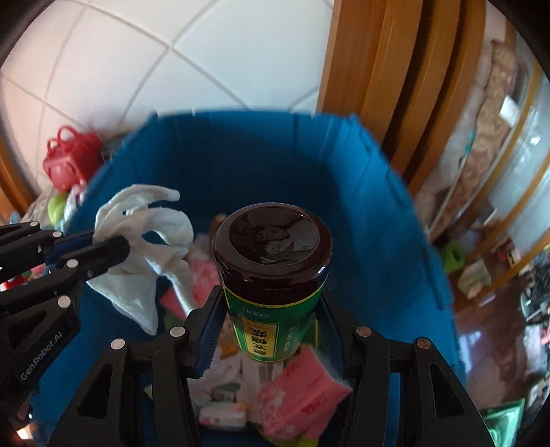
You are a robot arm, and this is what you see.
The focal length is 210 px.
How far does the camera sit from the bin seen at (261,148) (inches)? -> 16
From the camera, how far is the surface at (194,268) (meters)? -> 0.36
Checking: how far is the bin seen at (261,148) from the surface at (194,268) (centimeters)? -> 27
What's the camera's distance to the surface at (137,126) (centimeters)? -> 54
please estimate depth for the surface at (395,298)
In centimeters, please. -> 20
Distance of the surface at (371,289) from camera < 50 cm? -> Yes
